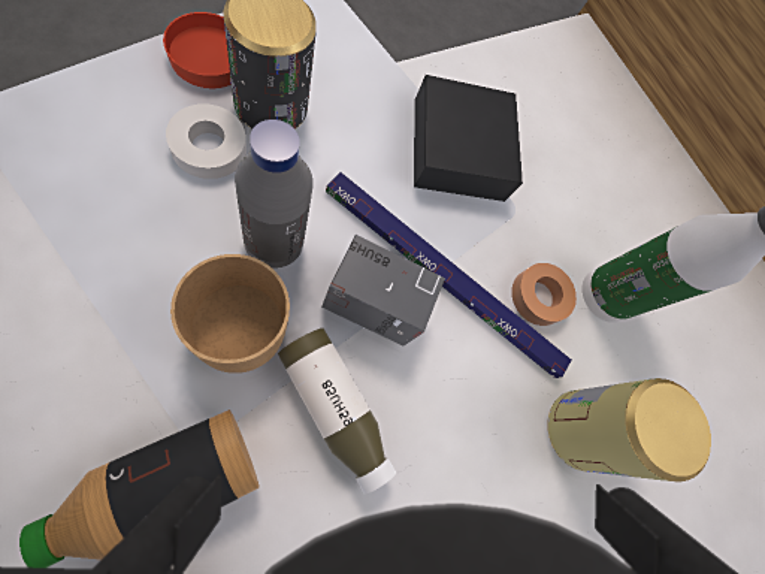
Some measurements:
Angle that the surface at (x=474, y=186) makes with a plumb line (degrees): 0
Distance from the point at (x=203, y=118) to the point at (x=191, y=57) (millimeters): 86
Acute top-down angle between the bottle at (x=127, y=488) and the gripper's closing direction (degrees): 27
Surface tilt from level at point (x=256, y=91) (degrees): 90
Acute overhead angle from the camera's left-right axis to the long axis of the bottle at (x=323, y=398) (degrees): 58
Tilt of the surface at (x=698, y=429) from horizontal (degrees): 0
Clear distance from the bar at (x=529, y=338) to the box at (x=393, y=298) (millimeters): 24
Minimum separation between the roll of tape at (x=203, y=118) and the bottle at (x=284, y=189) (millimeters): 52
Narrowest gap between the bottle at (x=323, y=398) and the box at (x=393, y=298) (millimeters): 23
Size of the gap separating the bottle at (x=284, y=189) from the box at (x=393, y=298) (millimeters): 40
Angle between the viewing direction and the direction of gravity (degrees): 22
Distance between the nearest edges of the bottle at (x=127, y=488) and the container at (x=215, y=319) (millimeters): 30
